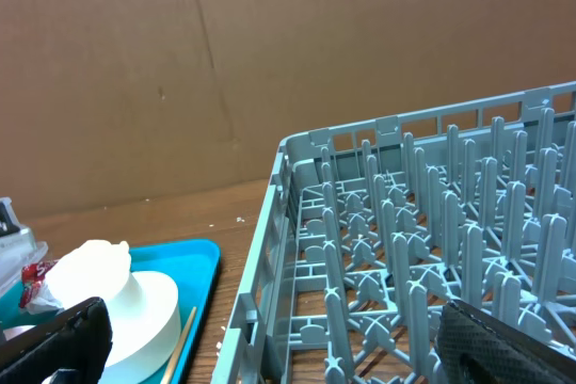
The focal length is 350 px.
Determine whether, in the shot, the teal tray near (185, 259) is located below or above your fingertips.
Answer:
above
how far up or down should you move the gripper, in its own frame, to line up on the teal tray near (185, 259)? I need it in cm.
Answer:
20.6 centimeters down
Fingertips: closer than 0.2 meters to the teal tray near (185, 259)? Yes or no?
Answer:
no
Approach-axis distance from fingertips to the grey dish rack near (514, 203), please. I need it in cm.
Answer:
19.9 centimeters
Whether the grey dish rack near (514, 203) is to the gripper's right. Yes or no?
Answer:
yes
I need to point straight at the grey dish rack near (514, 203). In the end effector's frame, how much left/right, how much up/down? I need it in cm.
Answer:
21.1 centimeters right, 6.4 centimeters down
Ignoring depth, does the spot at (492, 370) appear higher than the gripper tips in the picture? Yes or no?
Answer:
no
